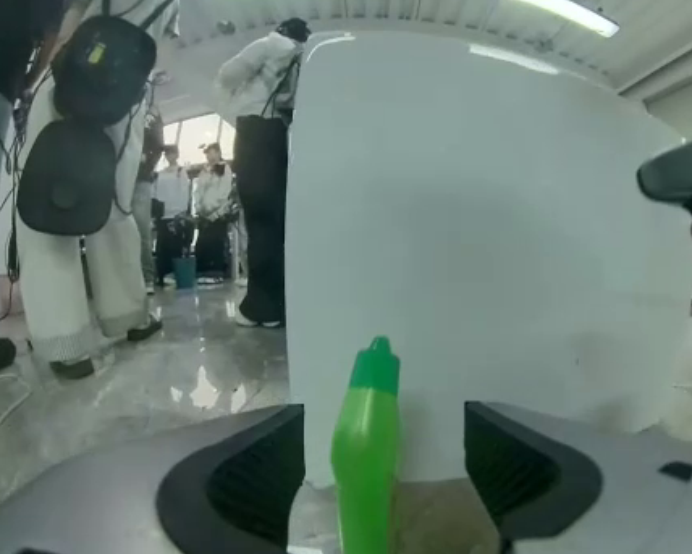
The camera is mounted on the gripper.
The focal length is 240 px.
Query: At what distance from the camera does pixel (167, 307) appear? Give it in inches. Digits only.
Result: 57.4
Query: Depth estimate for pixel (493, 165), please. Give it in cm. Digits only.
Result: 22.2
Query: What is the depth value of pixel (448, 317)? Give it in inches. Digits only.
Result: 9.4
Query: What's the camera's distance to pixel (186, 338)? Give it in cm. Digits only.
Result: 90.0
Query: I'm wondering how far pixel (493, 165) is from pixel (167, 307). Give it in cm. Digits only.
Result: 184.0
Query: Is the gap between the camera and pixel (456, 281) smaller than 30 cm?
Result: Yes
